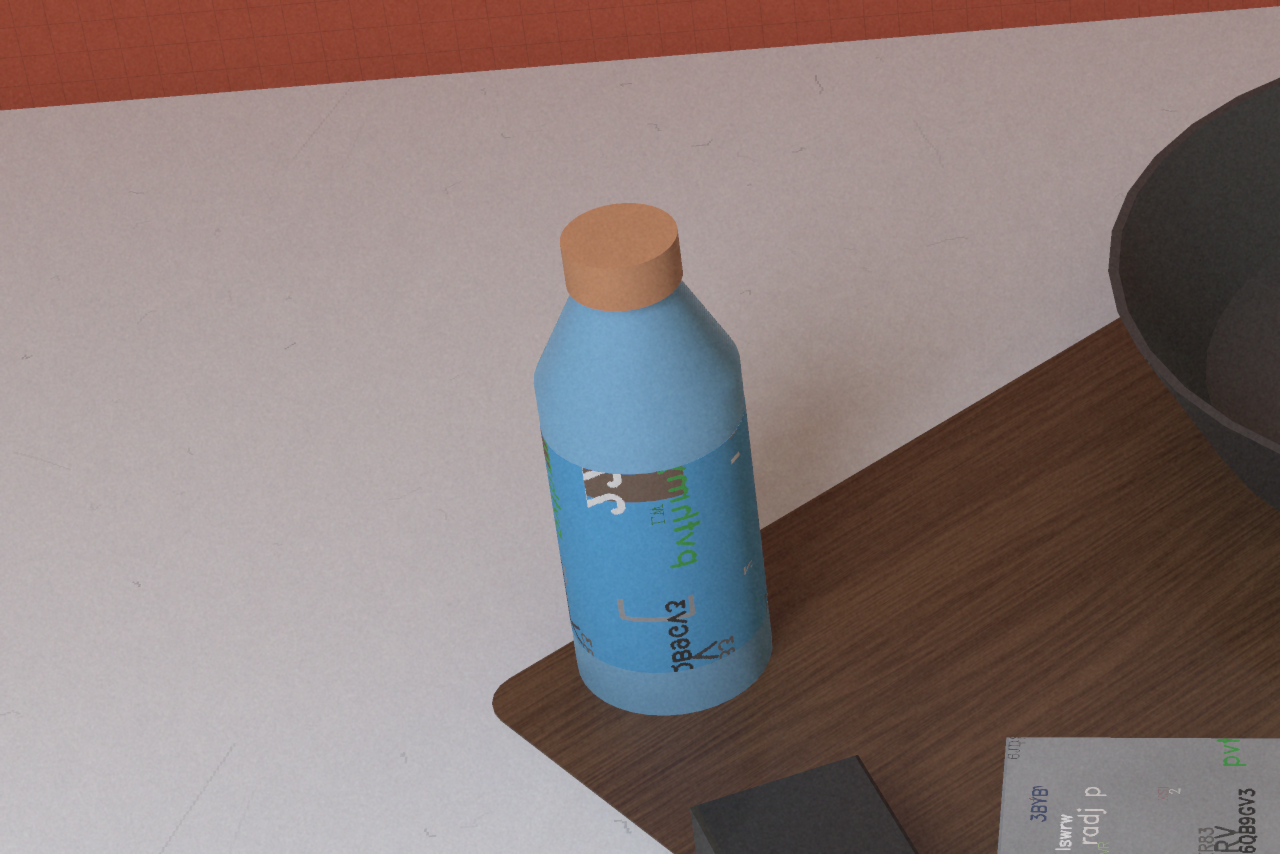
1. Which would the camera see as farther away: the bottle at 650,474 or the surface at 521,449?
The surface at 521,449.
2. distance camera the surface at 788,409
107.9 centimetres.
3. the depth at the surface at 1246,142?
110.4 centimetres.
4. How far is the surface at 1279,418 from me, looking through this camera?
104.1 centimetres.
